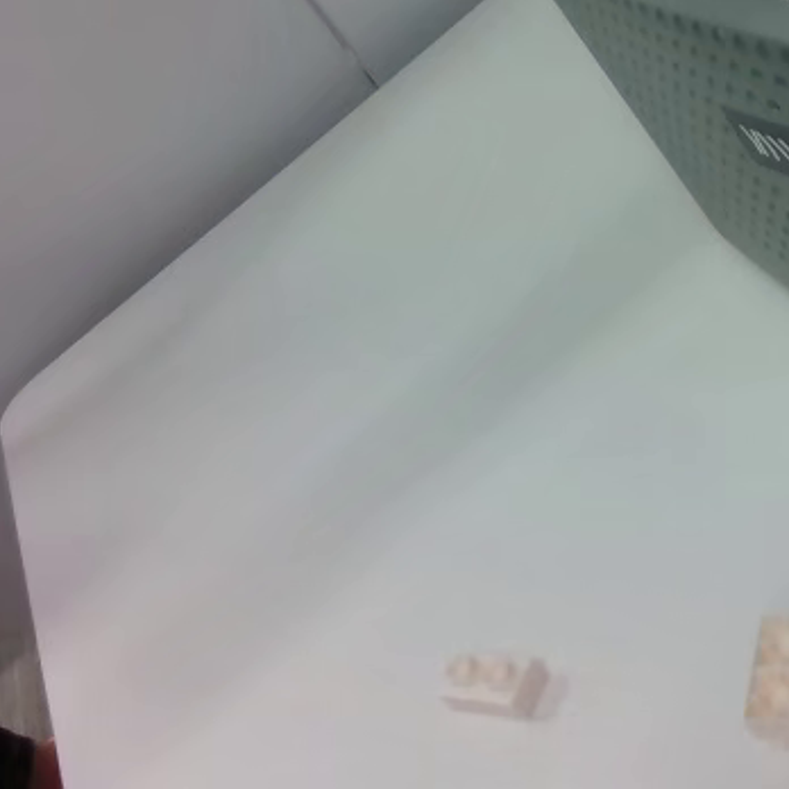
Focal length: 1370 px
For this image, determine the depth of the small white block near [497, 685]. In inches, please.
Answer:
16.8in
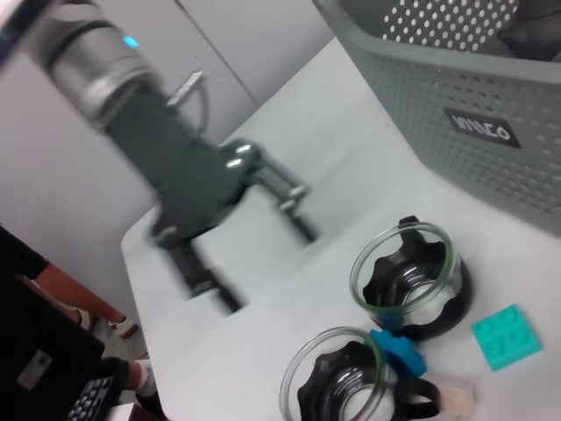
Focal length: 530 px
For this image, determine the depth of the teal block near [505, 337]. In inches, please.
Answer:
12.8in
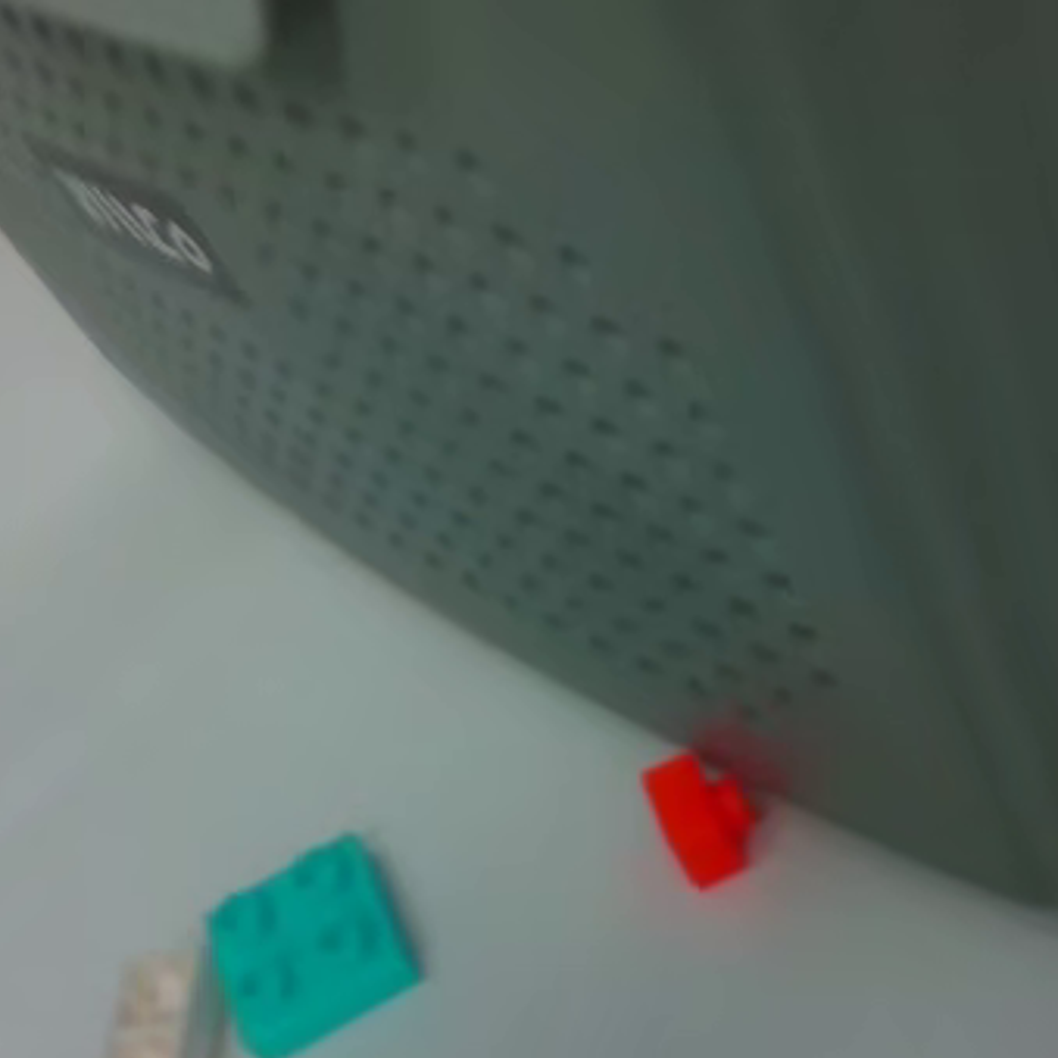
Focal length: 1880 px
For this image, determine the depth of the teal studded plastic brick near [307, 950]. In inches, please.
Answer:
12.8in
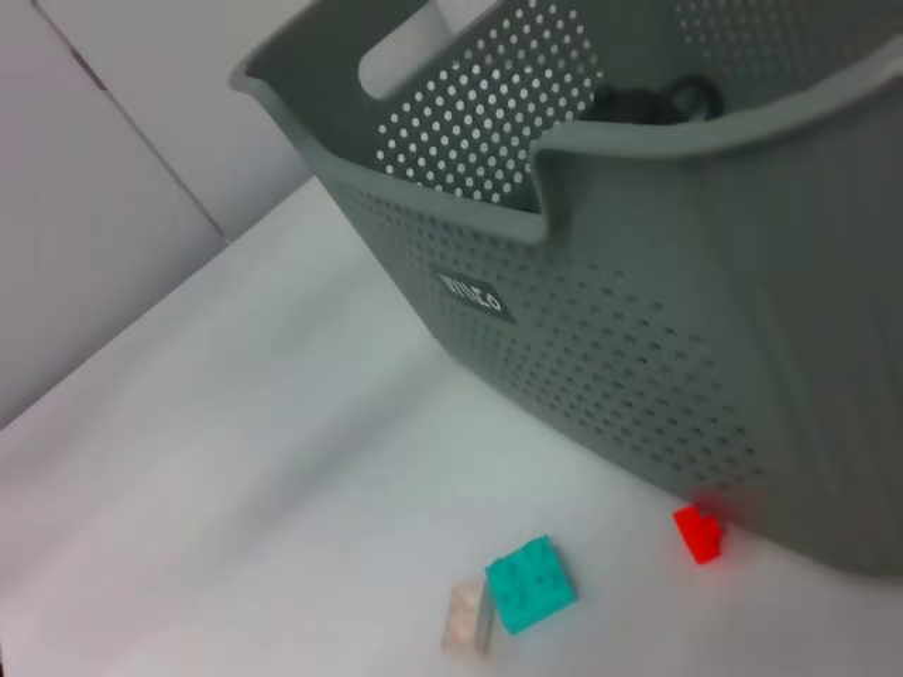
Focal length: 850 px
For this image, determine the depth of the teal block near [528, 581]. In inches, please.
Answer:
14.0in
